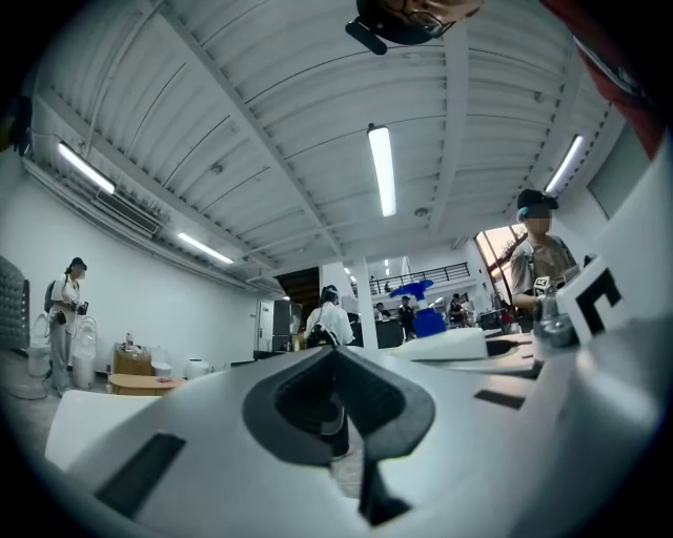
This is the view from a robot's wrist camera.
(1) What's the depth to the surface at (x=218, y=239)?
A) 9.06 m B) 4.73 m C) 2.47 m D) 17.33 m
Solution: C)
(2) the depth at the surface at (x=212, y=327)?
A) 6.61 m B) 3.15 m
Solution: B)
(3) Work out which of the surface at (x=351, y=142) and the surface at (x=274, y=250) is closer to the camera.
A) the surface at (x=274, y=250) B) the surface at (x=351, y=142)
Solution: B)
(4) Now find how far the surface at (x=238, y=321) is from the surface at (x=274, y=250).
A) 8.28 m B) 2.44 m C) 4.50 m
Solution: B)
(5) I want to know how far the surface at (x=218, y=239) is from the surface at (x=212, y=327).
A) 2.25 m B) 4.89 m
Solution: A)
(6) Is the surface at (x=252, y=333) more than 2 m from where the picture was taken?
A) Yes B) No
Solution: A)
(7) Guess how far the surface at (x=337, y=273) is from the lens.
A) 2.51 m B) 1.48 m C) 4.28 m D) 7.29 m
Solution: C)
